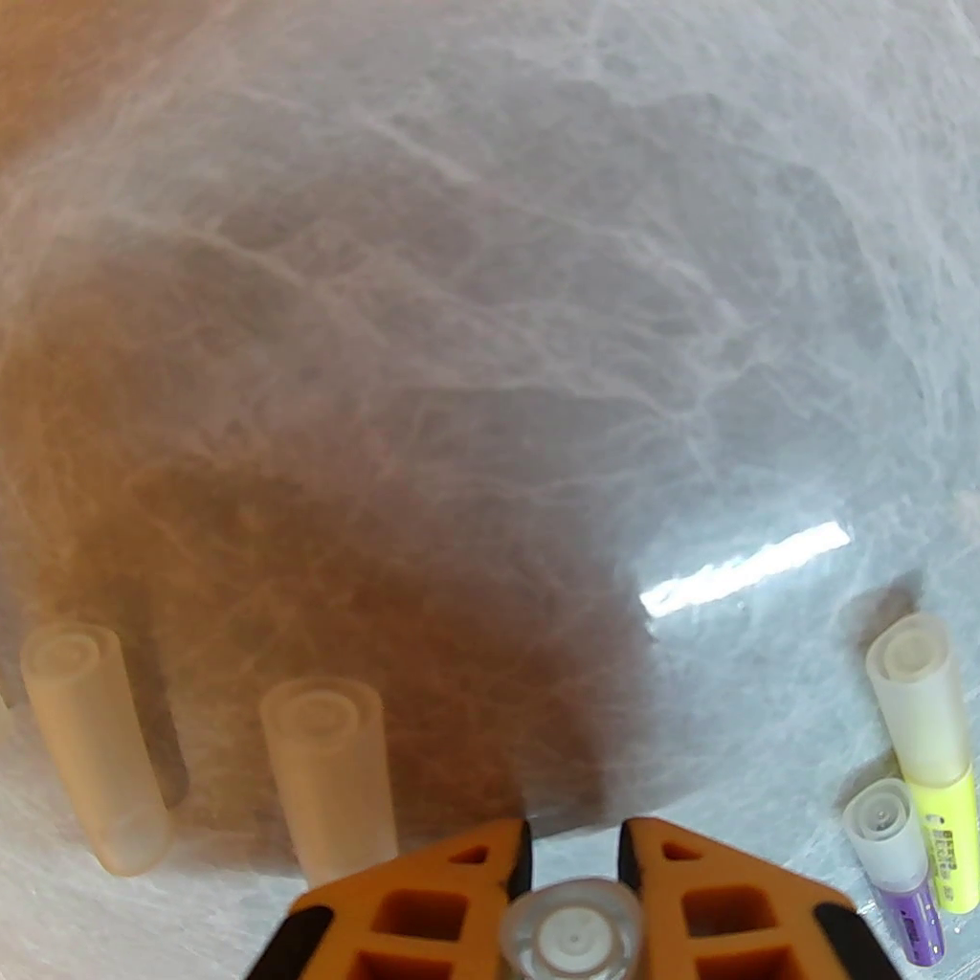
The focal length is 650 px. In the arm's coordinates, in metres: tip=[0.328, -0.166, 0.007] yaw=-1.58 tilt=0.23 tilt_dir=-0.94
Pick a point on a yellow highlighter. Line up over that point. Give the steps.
Yellow highlighter: pixel (911, 665)
Spot straight below the gripper: (524, 812)
Error right in the image ≈ 0.061 m
Error up in the image ≈ 0.023 m
Image right, in the arm's axes = (cos(yaw), sin(yaw)) = (cos(-1.58), sin(-1.58)) = (-0.009, -1.000)
Image up, in the arm's axes = (-sin(yaw), cos(yaw)) = (1.000, -0.009)
Move = error right × image right + error up × image up = 0.061 × (-0.009, -1.000) + 0.023 × (1.000, -0.009) = (0.022, -0.061) m
Target = tip + move = (0.328, -0.166) + (0.022, -0.061) = (0.350, -0.227) m
Length of the move = √(0.022² + (-0.061)²) = 0.065 m
Lined up before the move (within 0.02 m)? 0.065 ≥ 0.02, so no
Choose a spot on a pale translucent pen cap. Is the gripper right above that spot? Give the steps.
Pale translucent pen cap: pixel (74, 668)
Spot straight below the gripper: (524, 812)
Error right in the image ≈ -0.060 m
Error up in the image ≈ 0.033 m
Image right, in the arm's axes = (cos(yaw), sin(yaw)) = (cos(-1.58), sin(-1.58)) = (-0.009, -1.000)
Image up, in the arm's axes = (-sin(yaw), cos(yaw)) = (1.000, -0.009)
Move = error right × image right + error up × image up = -0.060 × (-0.009, -1.000) + 0.033 × (1.000, -0.009) = (0.034, 0.060) m
Target = tip + move = (0.328, -0.166) + (0.034, 0.060) = (0.362, -0.106) m
Length of the move = √(0.034² + 0.060²) = 0.069 m
Lined up (within 0.02 m)? 0.069 ≥ 0.02, so no
